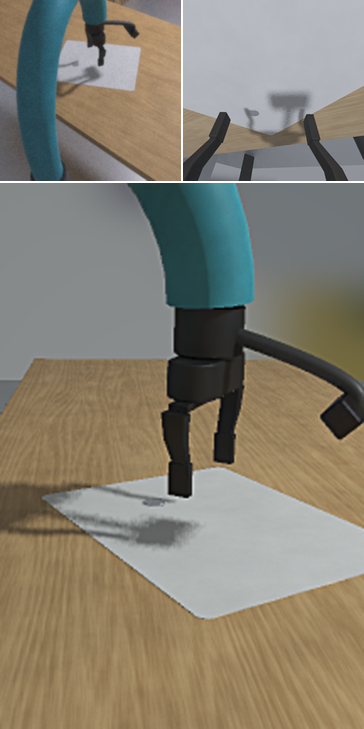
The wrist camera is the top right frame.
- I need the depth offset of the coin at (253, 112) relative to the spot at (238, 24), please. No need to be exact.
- 10 cm
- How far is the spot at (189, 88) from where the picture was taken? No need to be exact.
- 16 cm
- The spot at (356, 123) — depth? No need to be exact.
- 21 cm
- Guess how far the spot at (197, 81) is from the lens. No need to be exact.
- 15 cm
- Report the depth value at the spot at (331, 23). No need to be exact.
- 9 cm
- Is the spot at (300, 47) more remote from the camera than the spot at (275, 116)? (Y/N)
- N
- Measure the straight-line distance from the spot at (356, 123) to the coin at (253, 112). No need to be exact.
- 21 cm
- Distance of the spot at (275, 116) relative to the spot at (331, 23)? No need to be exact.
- 17 cm
